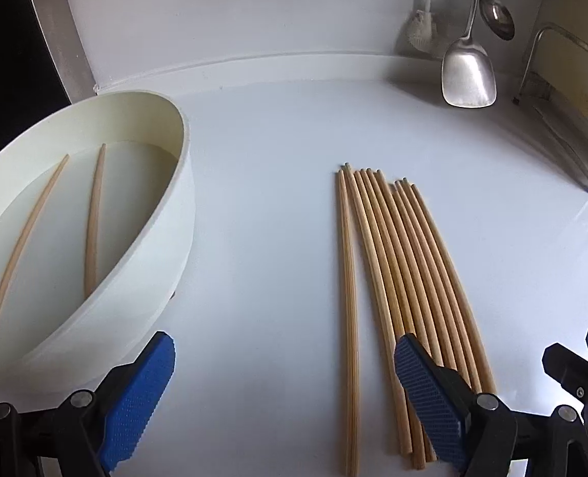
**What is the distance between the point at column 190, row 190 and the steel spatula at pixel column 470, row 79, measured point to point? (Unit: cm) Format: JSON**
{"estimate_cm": 37.0}

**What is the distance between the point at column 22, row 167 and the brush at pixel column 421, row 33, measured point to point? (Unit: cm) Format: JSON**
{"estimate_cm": 53.1}

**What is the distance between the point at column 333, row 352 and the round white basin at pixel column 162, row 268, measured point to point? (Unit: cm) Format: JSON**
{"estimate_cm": 11.3}

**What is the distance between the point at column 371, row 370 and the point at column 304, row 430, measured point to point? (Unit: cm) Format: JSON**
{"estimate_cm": 5.4}

